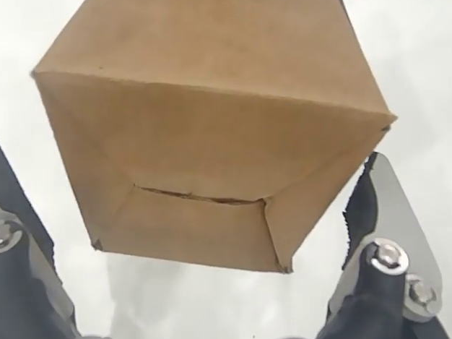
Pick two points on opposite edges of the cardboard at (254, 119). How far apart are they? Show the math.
Physical size ≈ 8.7 cm
Edge pixels: (39, 91), (381, 137)
Size in the image = √((381 − 39)² + (137 − 91)²) = 345 px
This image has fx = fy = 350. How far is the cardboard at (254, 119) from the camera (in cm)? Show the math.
Depth = focal length × physical size ÷ size in the image = 350 × 8.7 ÷ 345 = 8.8 cm
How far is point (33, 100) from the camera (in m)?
0.290
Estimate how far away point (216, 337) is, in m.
0.222
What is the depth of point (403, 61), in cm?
34.1
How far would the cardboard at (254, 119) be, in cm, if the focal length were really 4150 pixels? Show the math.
Depth = focal length × physical size ÷ size in the image = 4150 × 8.7 ÷ 345 = 104.7 cm
